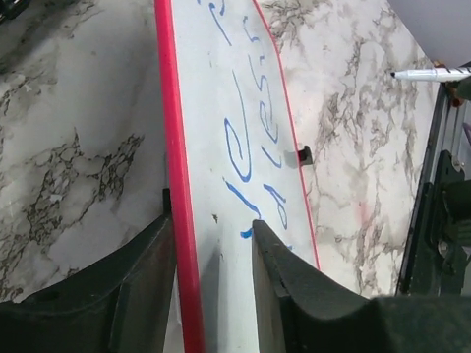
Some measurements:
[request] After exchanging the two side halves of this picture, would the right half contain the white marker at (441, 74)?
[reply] no
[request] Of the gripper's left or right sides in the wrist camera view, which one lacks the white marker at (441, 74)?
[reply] left
